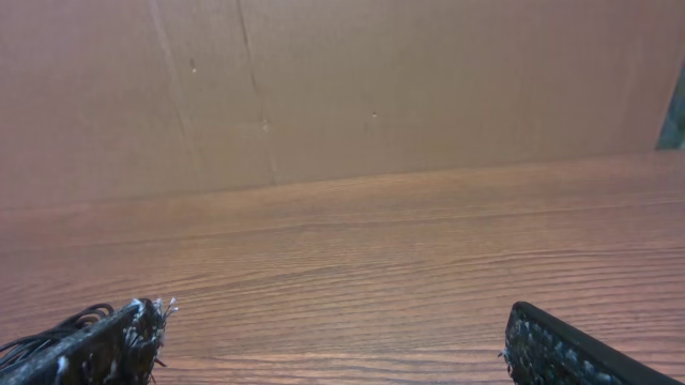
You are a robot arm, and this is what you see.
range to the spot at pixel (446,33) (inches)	21.1
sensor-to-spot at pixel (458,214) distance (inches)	19.0
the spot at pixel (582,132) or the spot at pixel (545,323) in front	spot at pixel (545,323)
